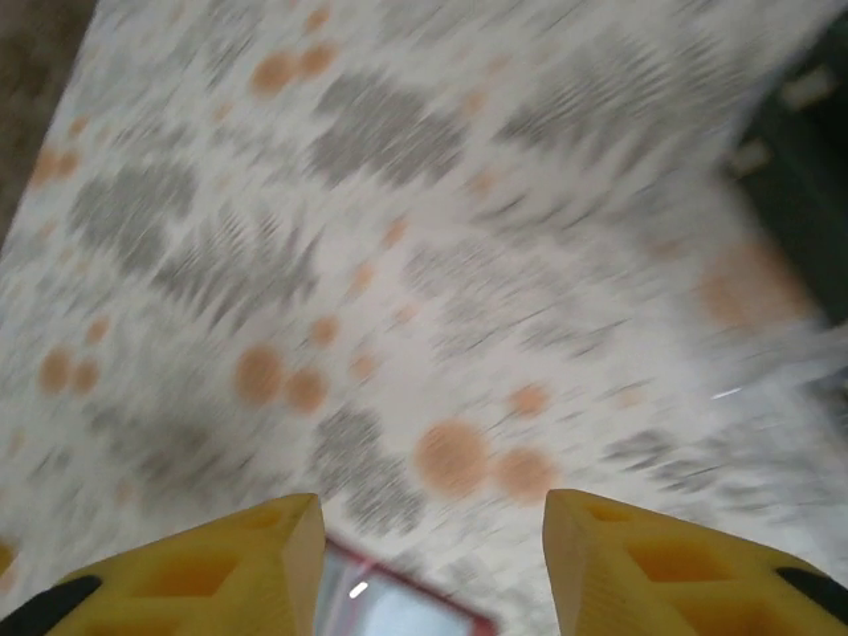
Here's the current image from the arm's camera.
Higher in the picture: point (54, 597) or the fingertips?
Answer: the fingertips
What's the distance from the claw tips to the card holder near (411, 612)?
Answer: 21.6 cm
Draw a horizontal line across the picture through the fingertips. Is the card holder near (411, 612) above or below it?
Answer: below
